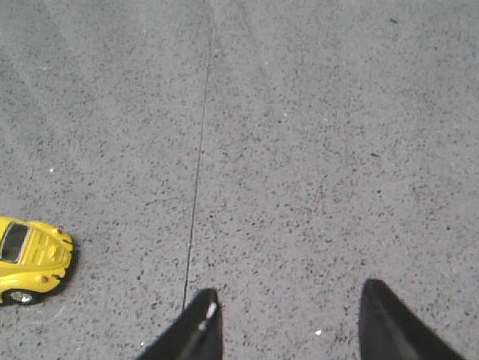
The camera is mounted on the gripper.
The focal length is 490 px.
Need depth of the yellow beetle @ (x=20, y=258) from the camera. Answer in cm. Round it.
28 cm

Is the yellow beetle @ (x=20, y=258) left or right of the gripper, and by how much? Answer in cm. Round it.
15 cm to the left

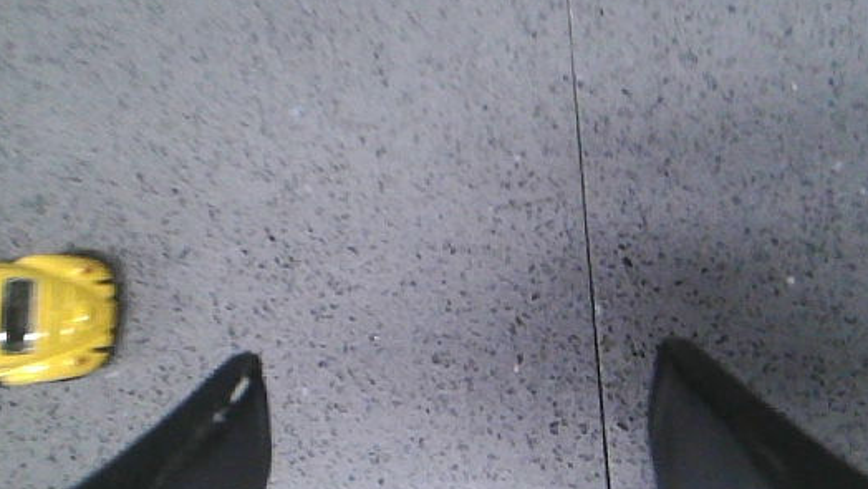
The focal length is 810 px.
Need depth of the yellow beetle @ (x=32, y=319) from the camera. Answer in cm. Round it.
28 cm

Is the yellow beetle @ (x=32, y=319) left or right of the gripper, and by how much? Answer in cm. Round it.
15 cm to the left

